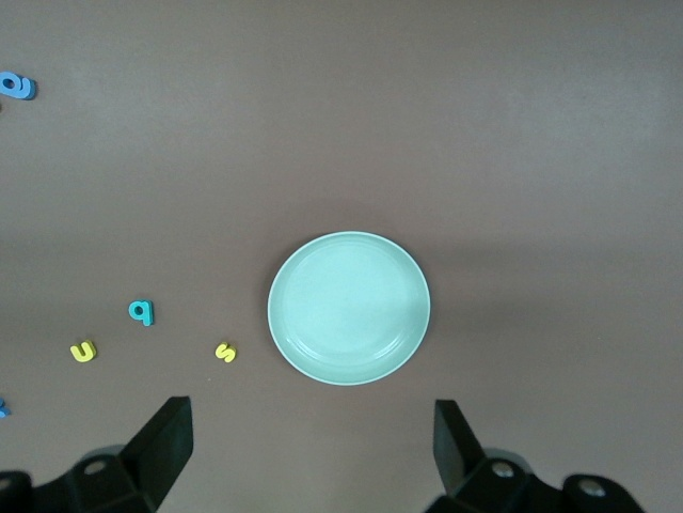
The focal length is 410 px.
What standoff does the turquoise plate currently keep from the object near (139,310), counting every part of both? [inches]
5.7

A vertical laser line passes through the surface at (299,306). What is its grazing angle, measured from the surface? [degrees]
86

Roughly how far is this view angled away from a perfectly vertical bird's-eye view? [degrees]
13

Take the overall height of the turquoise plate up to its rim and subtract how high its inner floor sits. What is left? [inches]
0.8

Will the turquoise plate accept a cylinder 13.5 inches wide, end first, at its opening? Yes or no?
no

